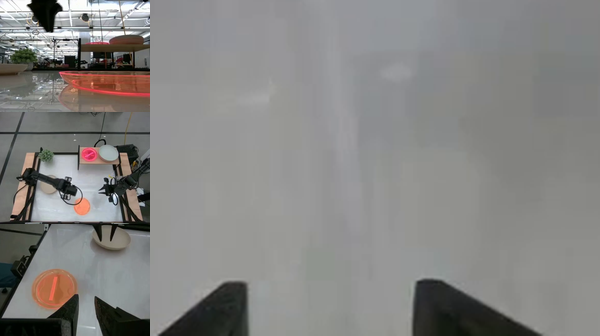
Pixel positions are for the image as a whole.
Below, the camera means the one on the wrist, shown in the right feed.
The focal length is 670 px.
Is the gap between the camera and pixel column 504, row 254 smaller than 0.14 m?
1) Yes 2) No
2

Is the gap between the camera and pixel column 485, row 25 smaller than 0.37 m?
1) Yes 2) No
1

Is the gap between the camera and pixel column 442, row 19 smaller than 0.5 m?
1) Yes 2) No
1

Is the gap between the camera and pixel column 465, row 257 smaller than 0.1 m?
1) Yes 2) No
2

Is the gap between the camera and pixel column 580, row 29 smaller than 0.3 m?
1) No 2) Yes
2

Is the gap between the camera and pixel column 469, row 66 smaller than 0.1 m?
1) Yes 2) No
2

